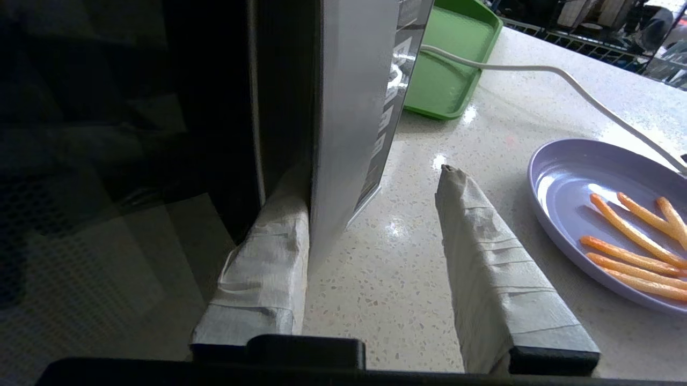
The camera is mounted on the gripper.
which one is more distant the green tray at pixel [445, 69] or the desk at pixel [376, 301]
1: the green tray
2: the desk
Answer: 1
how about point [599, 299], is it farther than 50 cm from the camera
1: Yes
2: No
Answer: 2
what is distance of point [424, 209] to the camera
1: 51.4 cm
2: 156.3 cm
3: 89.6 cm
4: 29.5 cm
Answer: 4
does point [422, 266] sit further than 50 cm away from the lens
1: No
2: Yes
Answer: 1
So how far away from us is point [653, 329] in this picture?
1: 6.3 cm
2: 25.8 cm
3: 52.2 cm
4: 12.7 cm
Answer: 2
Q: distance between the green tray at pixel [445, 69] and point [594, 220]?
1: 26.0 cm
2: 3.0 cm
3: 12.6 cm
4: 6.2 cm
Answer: 1
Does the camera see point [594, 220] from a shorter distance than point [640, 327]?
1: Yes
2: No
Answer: 2
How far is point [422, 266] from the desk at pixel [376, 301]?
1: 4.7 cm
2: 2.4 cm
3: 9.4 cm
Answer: 1
